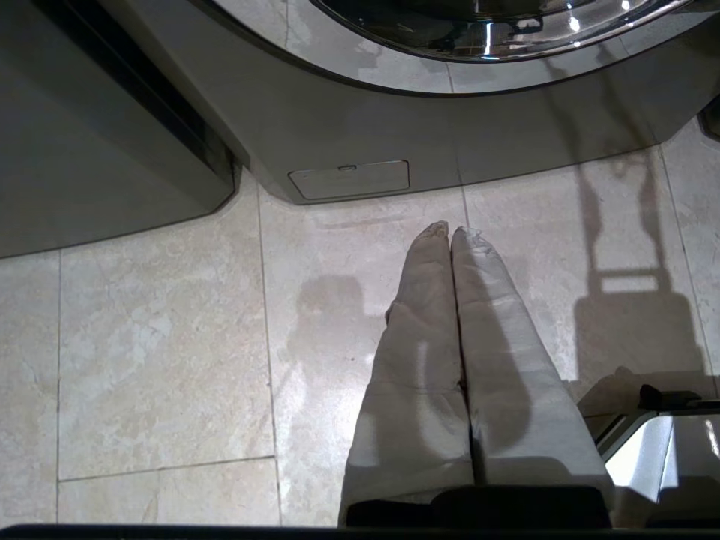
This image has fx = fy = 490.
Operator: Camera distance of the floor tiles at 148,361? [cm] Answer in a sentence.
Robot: In this image, the depth of the floor tiles at 148,361 is roughly 80.2 centimetres.
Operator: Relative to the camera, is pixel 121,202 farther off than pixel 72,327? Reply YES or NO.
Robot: NO
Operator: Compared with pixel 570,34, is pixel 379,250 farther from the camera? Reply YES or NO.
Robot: YES
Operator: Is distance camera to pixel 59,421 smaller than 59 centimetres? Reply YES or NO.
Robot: NO
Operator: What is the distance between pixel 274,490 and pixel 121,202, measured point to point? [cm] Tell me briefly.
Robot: Straight-line distance, pixel 274,490 to pixel 121,202: 46.8 centimetres.
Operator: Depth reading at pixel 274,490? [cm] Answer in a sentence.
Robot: Pixel 274,490 lies at roughly 73.9 centimetres from the camera.
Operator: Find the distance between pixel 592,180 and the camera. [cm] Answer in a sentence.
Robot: Seen from the camera, pixel 592,180 lies at a depth of 76.6 centimetres.
